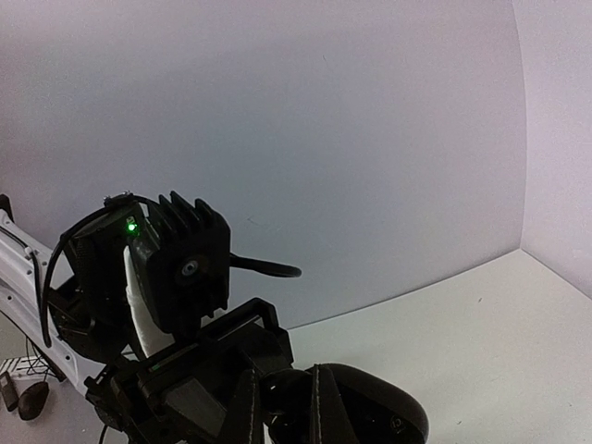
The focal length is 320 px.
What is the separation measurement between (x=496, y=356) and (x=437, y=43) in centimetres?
50.3

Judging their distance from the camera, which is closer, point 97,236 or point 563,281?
point 97,236

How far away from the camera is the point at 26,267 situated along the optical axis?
0.26 meters

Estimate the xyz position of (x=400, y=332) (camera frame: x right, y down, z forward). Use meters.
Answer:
(0.188, 0.187, 0.498)

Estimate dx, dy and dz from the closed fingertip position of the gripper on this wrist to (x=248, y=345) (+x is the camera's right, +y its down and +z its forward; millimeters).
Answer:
(-20, 10, 60)

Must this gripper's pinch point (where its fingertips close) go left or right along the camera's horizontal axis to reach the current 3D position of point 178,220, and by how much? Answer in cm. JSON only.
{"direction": "left", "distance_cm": 3.8}

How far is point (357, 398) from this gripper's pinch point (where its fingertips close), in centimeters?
2.5

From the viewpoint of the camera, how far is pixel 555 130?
42.7 centimetres

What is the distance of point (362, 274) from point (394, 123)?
26.5 centimetres

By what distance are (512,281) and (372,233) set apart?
318 millimetres

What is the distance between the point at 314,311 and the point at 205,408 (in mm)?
463

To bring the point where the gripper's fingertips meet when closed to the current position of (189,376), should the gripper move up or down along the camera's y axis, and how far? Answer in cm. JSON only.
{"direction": "down", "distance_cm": 2.0}

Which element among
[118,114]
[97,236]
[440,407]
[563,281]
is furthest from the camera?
[563,281]

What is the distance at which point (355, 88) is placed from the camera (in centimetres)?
43.5

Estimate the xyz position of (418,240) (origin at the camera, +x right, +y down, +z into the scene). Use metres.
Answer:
(0.235, 0.032, 0.548)

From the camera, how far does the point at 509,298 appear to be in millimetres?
483

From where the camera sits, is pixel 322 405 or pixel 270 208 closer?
pixel 322 405

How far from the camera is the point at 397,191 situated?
0.51m

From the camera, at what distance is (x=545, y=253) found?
53.1 centimetres

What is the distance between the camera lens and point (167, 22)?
359 millimetres

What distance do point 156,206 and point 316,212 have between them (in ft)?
1.30

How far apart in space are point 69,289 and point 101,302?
0.10 m

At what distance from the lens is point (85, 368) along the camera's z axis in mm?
301

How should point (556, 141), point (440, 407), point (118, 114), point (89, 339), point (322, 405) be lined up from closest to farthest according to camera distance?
point (322, 405)
point (89, 339)
point (440, 407)
point (118, 114)
point (556, 141)

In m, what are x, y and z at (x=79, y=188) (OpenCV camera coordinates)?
(-0.328, -0.054, 0.420)

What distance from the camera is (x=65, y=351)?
11.77 inches
